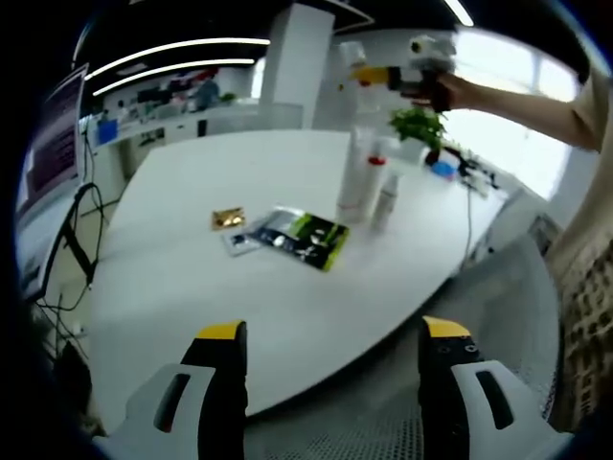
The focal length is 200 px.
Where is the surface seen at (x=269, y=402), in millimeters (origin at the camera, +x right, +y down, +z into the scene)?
(-54, 159, 139)

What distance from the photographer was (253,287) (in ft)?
0.809

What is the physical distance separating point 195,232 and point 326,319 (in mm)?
263

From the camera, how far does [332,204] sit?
447mm

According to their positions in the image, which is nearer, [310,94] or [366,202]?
[366,202]

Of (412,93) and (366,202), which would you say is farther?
(366,202)

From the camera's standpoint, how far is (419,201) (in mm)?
555

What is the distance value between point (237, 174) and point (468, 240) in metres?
0.642

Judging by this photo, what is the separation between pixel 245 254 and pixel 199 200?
21.0cm

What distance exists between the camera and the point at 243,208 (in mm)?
382

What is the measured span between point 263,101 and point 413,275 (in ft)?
9.891

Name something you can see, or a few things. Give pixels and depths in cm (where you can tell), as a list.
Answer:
- smaller white bottle [387, 198]: 34.7 cm
- green-and-black packet [309, 236]: 34.2 cm
- tall white bottle [351, 177]: 34.0 cm
- mesh chair [499, 287]
- gold sachet [230, 218]: 35.0 cm
- potted plant [421, 125]: 90.3 cm

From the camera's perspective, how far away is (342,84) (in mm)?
2564

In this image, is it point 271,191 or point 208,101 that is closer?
point 271,191

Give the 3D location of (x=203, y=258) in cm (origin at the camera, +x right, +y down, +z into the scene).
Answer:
(-18.5, 3.4, 26.4)

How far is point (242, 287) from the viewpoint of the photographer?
0.797ft

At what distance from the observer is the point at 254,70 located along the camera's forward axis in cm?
313.0

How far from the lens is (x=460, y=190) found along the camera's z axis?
30.97 inches
